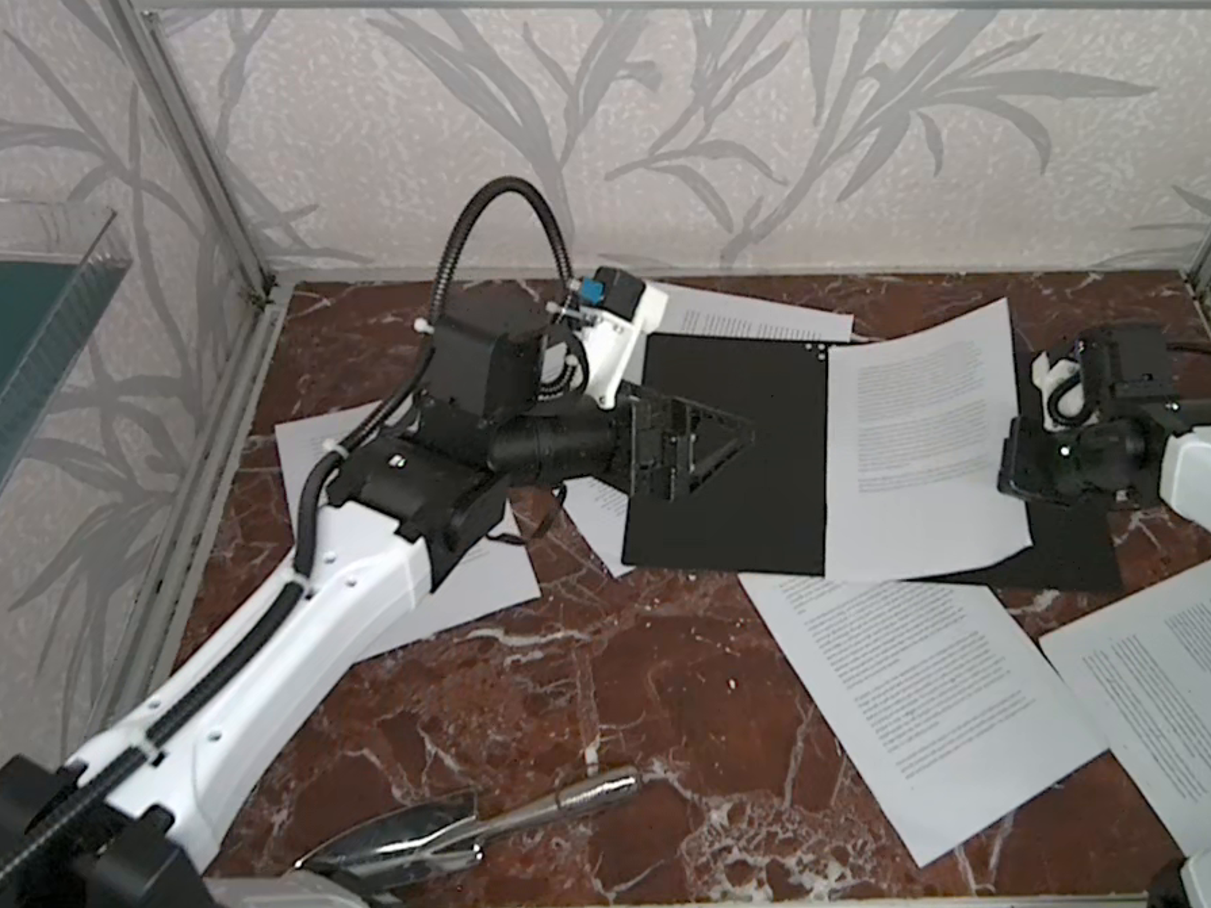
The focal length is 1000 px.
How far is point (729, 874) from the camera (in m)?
0.81
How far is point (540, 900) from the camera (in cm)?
79.7
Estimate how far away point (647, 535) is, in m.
1.00
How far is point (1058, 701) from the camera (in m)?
0.91
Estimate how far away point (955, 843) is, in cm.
82.7
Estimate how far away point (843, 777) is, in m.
0.86
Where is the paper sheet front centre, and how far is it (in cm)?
(953, 712), 89.8 cm
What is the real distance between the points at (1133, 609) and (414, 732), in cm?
68.4
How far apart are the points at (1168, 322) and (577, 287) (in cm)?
85.8
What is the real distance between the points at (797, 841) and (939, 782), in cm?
13.5
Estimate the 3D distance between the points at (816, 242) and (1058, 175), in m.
0.29
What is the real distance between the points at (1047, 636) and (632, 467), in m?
0.51
